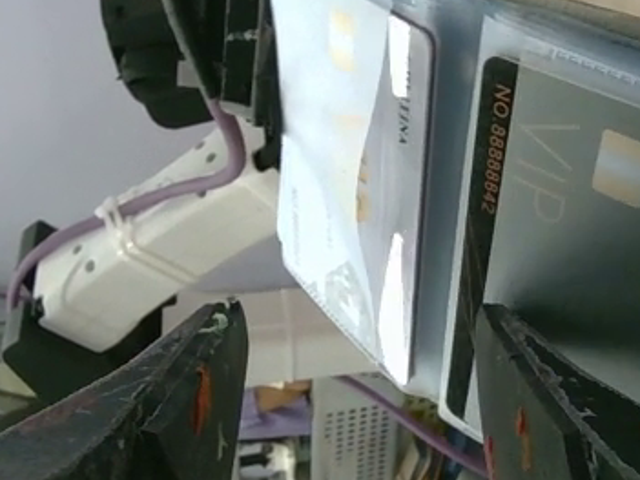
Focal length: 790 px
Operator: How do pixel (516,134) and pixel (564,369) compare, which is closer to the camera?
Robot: pixel (564,369)
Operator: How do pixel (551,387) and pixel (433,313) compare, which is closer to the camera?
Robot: pixel (551,387)
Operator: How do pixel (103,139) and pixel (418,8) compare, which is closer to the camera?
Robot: pixel (418,8)
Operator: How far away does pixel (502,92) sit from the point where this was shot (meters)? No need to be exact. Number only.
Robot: 0.13
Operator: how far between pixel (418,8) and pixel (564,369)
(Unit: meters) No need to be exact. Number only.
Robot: 0.07
